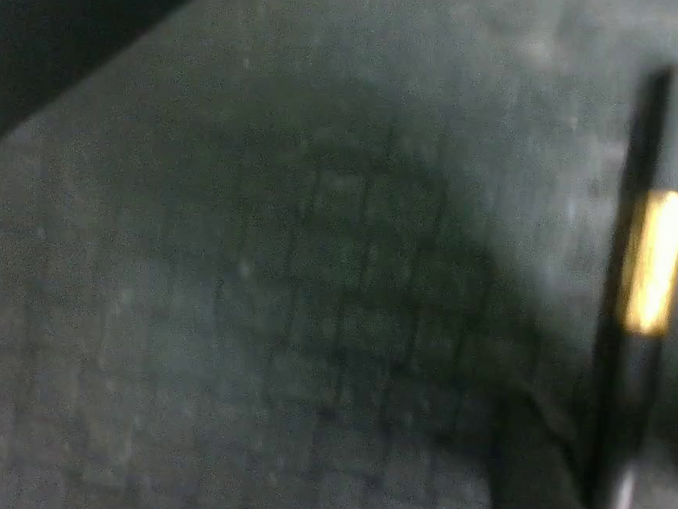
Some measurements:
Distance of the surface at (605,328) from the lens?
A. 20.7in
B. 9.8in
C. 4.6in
C
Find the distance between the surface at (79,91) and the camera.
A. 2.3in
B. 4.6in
B
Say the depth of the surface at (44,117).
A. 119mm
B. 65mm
A
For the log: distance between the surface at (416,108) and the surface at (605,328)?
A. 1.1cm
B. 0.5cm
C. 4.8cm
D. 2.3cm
C
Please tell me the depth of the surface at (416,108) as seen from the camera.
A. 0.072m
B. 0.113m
B
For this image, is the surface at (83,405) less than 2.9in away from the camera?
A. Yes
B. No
B
